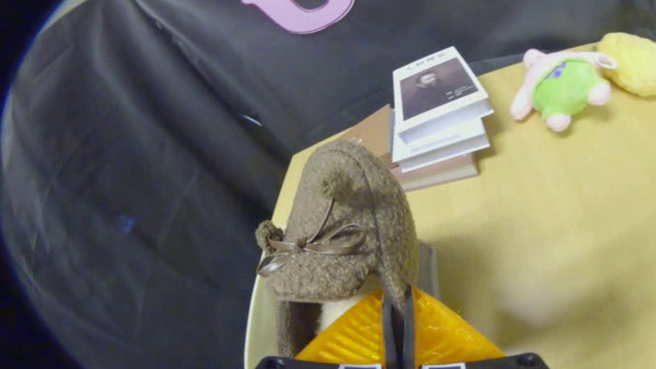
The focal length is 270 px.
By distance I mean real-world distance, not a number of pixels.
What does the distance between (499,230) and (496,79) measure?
1.407ft

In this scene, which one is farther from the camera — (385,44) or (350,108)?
(350,108)

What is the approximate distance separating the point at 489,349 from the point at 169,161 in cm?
92.1

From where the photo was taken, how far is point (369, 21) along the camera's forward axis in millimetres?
659

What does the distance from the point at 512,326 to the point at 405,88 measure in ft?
1.716

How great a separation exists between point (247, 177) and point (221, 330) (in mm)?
602

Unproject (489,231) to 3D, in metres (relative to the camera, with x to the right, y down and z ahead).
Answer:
(0.229, 0.079, 0.338)

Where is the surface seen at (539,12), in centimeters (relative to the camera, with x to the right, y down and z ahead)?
(51.8, -56.0, 42.4)

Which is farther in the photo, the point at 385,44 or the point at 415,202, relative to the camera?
the point at 385,44

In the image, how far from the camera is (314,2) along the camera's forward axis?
2.093 ft

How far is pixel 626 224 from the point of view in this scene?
0.187 meters

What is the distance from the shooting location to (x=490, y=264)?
31.1 cm

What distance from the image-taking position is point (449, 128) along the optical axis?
405 mm

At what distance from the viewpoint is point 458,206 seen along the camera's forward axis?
39.8 centimetres

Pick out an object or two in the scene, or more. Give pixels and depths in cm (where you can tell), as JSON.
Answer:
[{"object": "shoe", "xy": [341, 234]}, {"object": "tablecloth", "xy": [612, 226], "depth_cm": 20.4}]

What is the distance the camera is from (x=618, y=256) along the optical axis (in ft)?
0.587

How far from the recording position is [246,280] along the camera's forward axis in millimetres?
841

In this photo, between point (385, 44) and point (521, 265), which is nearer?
point (521, 265)
